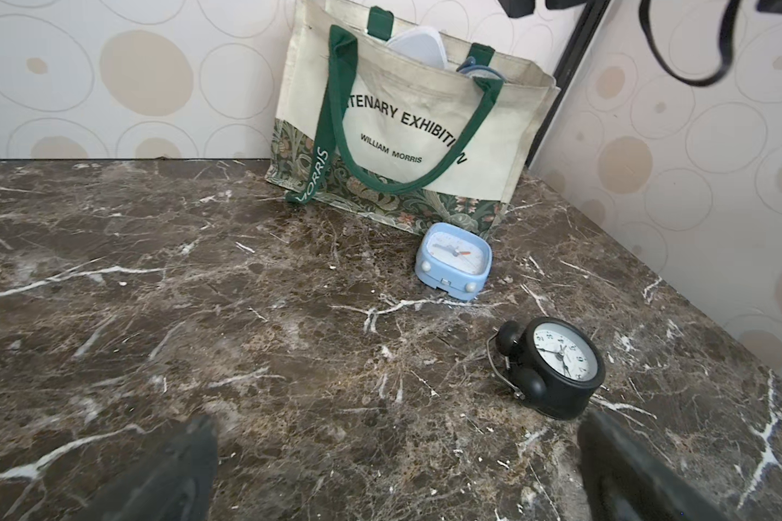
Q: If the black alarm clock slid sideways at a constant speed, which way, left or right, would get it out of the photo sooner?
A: Right
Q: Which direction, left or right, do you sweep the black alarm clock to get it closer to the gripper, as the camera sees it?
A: Left
